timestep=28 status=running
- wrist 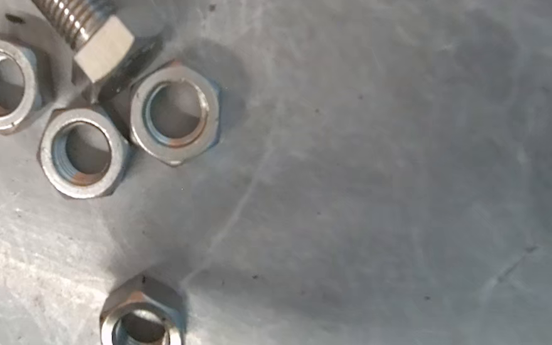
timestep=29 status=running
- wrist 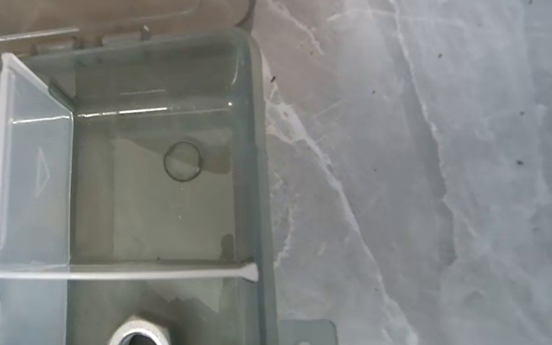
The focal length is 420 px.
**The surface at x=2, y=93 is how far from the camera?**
roughly 10.7 cm

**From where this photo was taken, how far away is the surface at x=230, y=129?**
roughly 16.8 cm

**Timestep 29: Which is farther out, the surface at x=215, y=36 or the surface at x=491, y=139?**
the surface at x=491, y=139

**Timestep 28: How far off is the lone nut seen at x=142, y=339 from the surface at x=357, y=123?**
roughly 8.5 cm

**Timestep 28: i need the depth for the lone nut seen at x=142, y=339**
roughly 12.5 cm

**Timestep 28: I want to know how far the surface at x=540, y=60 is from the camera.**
roughly 13.1 cm

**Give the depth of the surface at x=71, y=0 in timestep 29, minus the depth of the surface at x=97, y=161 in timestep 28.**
5.9 cm

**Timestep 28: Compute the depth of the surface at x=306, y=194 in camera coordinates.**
roughly 12.8 cm

